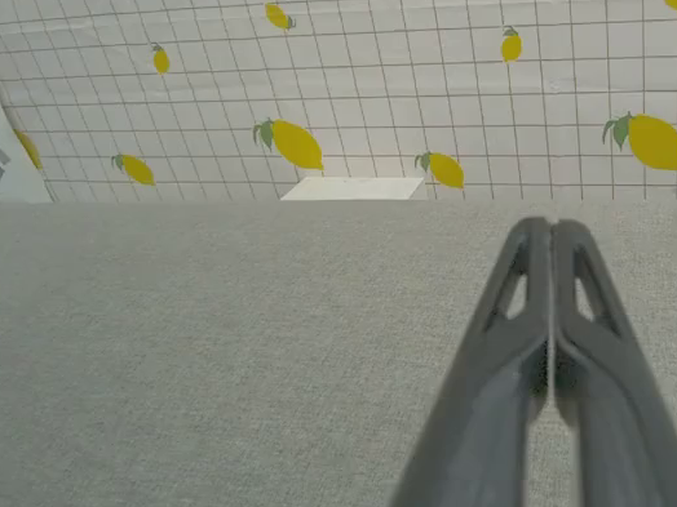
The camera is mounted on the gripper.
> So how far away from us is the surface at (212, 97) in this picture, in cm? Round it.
It's about 112 centimetres away.
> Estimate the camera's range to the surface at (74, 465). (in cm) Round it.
About 33 centimetres.
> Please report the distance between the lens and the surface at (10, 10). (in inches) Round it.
47 inches from the camera.
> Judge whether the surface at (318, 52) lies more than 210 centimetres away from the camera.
no
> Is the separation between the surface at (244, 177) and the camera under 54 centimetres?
no
